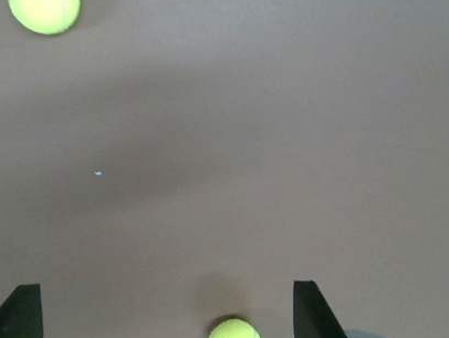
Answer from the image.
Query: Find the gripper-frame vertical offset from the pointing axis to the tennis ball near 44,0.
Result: 15.7 centimetres up.
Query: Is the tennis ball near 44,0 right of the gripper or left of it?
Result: Left.
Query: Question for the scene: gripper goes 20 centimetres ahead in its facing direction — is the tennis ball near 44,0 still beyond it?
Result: Yes.
